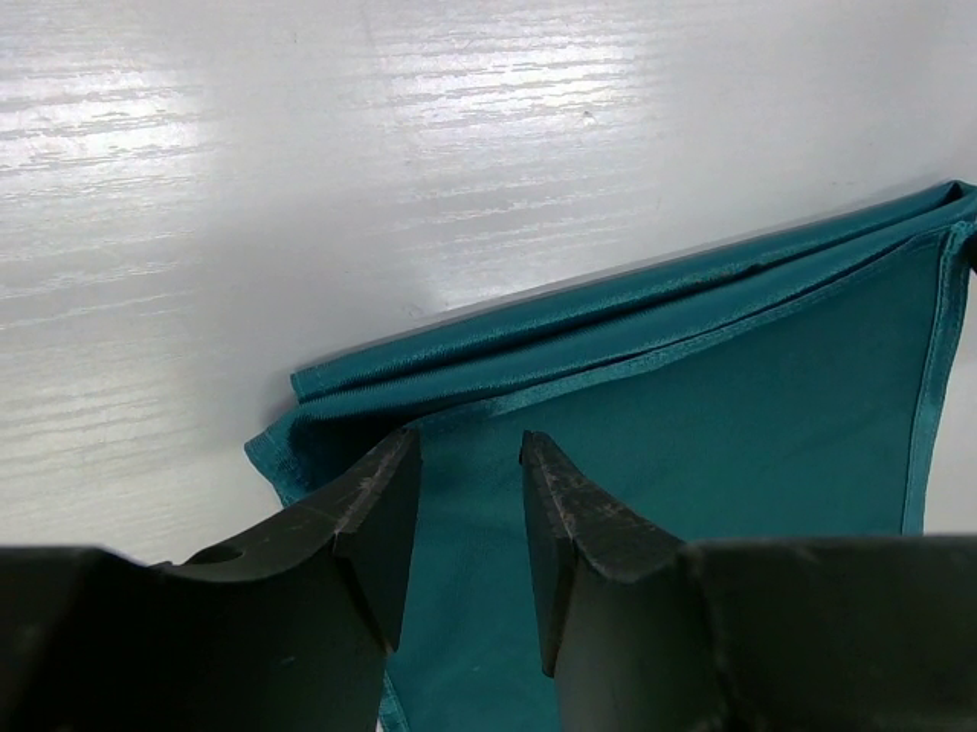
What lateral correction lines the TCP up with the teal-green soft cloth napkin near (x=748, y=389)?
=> right 9.6 cm
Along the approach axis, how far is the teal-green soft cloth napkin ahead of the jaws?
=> 4.5 cm
